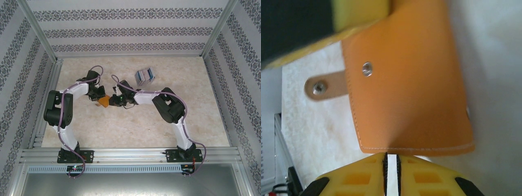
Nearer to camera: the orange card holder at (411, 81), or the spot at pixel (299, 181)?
the orange card holder at (411, 81)

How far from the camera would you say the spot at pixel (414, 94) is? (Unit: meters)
roughly 0.086 m

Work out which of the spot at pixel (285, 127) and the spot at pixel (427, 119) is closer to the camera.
the spot at pixel (427, 119)

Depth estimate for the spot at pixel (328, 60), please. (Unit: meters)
roughly 0.190 m

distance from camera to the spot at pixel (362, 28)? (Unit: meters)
roughly 0.068 m

